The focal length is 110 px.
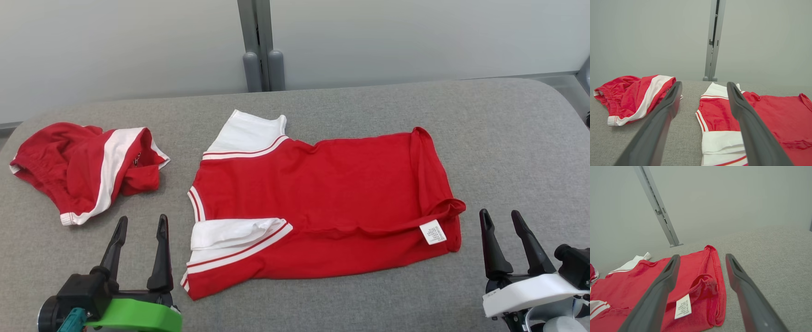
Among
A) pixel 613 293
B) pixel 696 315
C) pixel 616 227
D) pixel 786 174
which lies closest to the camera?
pixel 696 315

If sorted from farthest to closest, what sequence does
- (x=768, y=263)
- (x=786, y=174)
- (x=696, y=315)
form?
1. (x=786, y=174)
2. (x=768, y=263)
3. (x=696, y=315)

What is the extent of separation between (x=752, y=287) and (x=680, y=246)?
0.433 metres

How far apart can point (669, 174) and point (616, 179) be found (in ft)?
1.081

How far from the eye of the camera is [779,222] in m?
0.773

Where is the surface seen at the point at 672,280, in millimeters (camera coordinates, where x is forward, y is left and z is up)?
(88, 22, -24)

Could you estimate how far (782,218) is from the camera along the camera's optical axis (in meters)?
0.762

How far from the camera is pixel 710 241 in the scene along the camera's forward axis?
454mm

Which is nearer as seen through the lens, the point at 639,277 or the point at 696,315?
the point at 696,315

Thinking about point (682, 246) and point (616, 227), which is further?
point (616, 227)

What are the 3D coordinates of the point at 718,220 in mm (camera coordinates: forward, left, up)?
(774, -117, 191)

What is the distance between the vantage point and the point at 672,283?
0.289ft

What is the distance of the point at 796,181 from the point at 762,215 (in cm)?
25.3

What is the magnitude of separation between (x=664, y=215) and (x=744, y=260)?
2.103 feet

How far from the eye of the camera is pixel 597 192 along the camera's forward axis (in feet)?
2.264

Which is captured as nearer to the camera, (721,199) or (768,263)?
(768,263)

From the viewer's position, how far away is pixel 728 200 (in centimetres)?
71.0

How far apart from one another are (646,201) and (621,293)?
0.615m

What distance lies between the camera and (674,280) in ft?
0.295

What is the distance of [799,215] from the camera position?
2.455 feet

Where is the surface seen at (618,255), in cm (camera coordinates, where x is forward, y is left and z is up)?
(92.5, 68.4, -5.7)

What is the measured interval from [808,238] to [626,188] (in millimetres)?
915

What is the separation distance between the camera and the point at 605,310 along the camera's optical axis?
0.246 m
